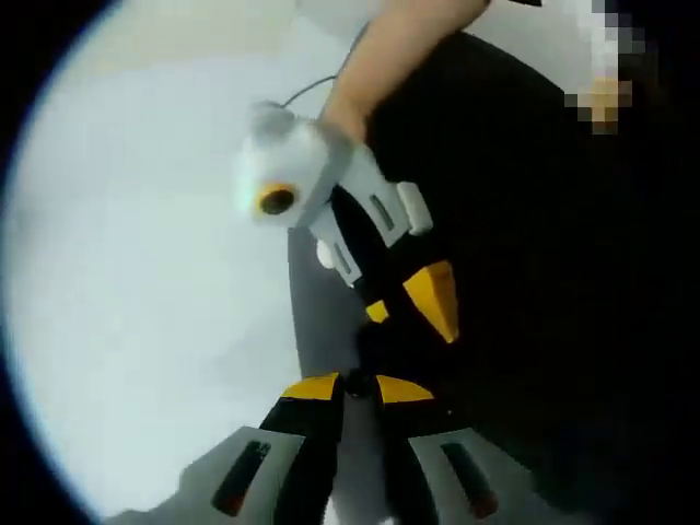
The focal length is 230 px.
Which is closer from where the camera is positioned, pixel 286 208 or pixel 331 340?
pixel 286 208

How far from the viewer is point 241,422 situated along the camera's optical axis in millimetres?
475

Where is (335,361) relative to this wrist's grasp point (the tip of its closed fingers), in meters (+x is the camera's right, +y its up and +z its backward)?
(-0.029, -0.090, -0.205)

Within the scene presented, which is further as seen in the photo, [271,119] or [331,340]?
[331,340]

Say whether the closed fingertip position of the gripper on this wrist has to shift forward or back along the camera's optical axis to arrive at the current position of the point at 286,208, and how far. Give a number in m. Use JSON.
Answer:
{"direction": "forward", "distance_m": 0.022}

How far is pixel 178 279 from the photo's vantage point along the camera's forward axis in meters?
0.54

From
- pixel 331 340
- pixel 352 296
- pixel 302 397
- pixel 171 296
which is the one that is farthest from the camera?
pixel 171 296

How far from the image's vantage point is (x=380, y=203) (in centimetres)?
13.9

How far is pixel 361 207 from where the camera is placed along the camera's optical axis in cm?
14.9

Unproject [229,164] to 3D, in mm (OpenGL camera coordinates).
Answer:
(-373, 304, -556)

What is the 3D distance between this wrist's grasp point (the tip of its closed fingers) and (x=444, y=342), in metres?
0.06

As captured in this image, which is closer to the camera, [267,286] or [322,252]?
[322,252]

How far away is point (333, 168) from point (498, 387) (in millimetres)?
165

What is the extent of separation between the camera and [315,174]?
0.13 m

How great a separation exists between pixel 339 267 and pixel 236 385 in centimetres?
56.2

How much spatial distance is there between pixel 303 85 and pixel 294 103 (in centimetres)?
5.3

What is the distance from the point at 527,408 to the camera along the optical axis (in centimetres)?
7.7

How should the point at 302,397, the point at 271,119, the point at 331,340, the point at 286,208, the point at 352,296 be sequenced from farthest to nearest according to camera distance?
the point at 331,340, the point at 352,296, the point at 286,208, the point at 271,119, the point at 302,397

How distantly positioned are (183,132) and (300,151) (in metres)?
0.57

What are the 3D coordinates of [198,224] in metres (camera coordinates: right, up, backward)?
(-0.515, 0.142, -0.620)

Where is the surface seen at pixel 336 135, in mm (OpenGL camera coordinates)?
(-13, 87, -133)

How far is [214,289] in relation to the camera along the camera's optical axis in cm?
58.7

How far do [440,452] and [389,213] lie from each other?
0.12 m

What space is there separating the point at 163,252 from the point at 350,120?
71.2 centimetres

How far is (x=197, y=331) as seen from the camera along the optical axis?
521mm

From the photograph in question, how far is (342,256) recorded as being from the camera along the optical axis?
0.574 ft

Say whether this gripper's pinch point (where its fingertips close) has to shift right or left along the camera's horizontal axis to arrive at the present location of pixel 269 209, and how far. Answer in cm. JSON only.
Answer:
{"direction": "left", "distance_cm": 5.4}
